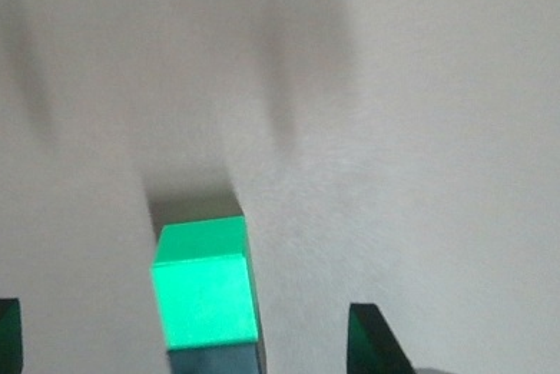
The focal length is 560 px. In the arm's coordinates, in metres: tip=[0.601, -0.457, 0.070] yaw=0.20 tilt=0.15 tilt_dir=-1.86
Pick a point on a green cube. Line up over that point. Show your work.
Green cube: pixel (205, 301)
Going straight down, the gripper lands at: (188, 327)
Error right in the picture ≈ 0.006 m
Error up in the picture ≈ 0.009 m
Picture right, in the arm's axes = (cos(yaw), sin(yaw)) = (cos(0.20), sin(0.20)) = (0.980, 0.199)
Picture up, in the arm's axes = (-sin(yaw), cos(yaw)) = (-0.199, 0.980)
Move = error right × picture right + error up × picture up = 0.006 × (0.980, 0.199) + 0.009 × (-0.199, 0.980) = (0.004, 0.010) m
Target = tip + move = (0.601, -0.457) + (0.004, 0.010) = (0.605, -0.447) m
Distance to move = √(0.004² + 0.010²) = 0.011 m
Already lined up (within 0.02 m)? 0.011 < 0.02, so yes
